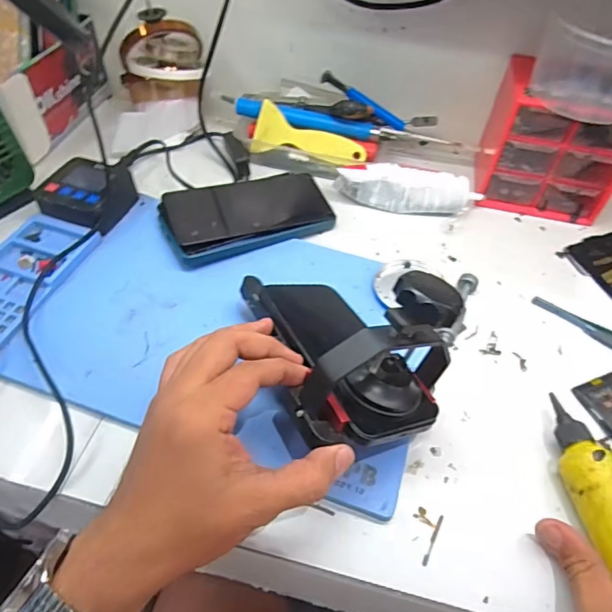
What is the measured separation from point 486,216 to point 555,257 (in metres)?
0.079

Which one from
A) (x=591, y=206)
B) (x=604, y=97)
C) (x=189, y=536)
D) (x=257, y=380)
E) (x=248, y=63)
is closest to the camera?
(x=189, y=536)

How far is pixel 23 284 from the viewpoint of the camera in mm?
400

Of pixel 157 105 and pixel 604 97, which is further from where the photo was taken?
pixel 157 105

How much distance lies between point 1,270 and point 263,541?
31.2 centimetres

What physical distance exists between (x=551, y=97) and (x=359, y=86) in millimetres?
196

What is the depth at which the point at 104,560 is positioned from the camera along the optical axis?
0.235m

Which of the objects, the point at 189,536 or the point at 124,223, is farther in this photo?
the point at 124,223

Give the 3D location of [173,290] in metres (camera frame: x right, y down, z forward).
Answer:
(-0.115, -0.013, 0.413)

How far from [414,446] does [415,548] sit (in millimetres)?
67

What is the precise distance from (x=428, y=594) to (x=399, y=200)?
349mm

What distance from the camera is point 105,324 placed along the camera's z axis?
379 mm

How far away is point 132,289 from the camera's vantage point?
41.0 cm

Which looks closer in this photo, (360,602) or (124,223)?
(360,602)

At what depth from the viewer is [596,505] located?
29.0cm

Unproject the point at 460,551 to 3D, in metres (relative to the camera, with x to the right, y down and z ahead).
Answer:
(0.096, 0.153, 0.296)

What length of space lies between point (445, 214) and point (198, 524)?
0.380 m

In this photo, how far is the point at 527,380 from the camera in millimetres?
379

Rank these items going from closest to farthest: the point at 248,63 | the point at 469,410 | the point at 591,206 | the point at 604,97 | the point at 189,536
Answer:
1. the point at 189,536
2. the point at 469,410
3. the point at 604,97
4. the point at 591,206
5. the point at 248,63

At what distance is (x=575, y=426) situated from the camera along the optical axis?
33.2cm

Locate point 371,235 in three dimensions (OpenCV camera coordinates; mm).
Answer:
(66, -72, 482)

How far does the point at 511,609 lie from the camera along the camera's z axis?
10.87 inches

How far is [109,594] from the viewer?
0.234 m
